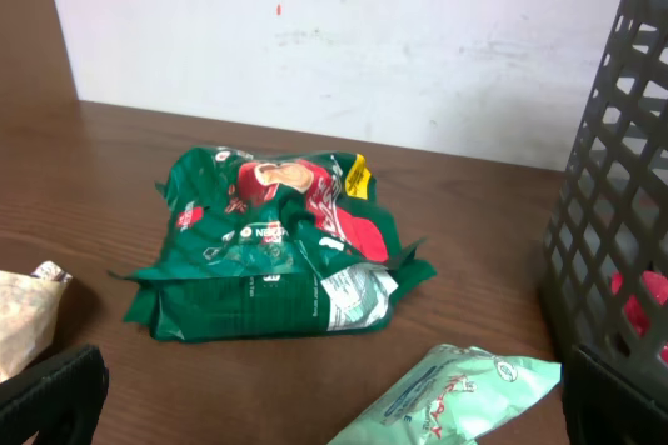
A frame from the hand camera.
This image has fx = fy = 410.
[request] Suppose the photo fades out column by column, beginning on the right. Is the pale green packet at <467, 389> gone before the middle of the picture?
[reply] Yes.
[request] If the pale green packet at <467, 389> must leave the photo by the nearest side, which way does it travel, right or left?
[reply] Right.
